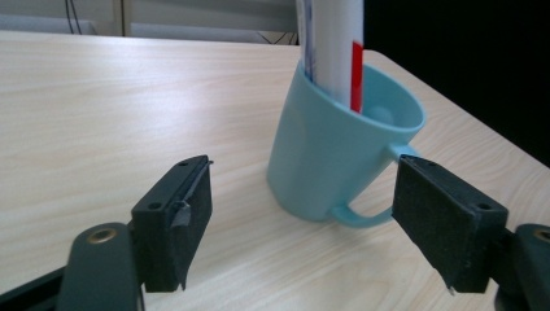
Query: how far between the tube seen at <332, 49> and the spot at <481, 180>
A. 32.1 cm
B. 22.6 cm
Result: A.
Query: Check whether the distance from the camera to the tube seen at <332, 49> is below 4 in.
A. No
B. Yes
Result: A.
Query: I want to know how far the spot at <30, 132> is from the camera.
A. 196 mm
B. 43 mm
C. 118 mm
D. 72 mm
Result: A.
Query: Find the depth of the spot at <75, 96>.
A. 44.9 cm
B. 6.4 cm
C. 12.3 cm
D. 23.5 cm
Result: D.
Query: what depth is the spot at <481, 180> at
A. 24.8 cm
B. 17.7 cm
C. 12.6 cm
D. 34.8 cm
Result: D.
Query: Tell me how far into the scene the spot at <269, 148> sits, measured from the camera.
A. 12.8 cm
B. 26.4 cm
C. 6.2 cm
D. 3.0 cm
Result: B.
